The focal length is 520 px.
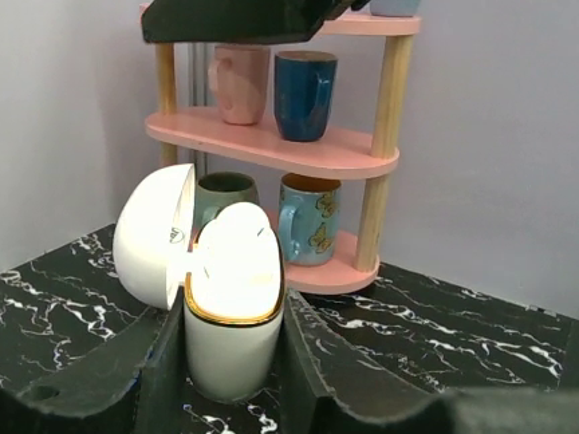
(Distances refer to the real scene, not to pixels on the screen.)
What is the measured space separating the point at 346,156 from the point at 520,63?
0.27 metres

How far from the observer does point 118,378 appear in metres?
0.08

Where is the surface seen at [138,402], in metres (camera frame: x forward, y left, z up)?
(0.069, 0.021, -0.026)

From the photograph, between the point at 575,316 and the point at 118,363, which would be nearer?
the point at 118,363

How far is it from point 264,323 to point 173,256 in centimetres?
2.5

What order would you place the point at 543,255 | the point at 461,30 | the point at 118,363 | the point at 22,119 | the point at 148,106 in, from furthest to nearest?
the point at 148,106
the point at 543,255
the point at 461,30
the point at 22,119
the point at 118,363

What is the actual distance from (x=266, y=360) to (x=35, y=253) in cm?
76.5

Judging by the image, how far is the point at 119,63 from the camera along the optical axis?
0.82 m

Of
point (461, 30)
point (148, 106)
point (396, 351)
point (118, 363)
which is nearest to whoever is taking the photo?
point (118, 363)

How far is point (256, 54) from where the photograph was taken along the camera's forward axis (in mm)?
741

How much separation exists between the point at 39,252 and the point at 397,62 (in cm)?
58.7

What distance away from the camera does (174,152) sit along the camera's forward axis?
2.755ft

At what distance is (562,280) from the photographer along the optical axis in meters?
0.80

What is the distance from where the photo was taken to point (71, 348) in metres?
0.59

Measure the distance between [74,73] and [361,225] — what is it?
1.552ft

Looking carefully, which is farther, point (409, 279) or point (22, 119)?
point (409, 279)

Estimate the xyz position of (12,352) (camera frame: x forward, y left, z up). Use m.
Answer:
(0.577, 0.325, -0.160)

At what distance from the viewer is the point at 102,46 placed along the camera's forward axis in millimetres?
781

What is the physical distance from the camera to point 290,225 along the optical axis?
2.276 feet

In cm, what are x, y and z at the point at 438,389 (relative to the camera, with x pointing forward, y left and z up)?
(58.6, -16.3, -19.0)

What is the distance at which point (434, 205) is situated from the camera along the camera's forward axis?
842 millimetres

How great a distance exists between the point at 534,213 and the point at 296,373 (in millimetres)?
775

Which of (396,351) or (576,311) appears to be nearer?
(396,351)
